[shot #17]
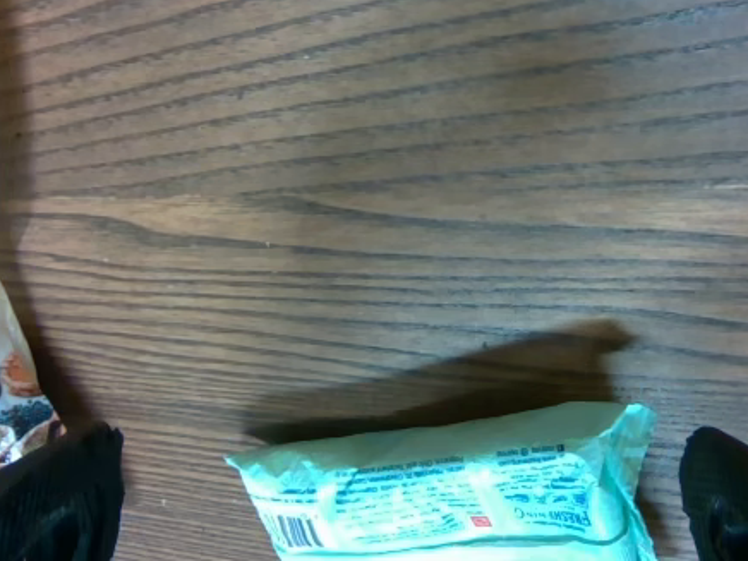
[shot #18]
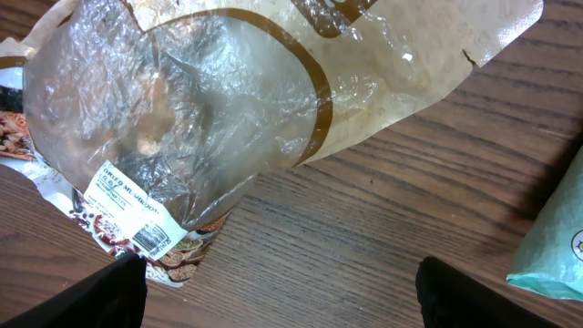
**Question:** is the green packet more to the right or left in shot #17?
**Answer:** right

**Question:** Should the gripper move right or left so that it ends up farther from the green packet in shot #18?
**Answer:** left

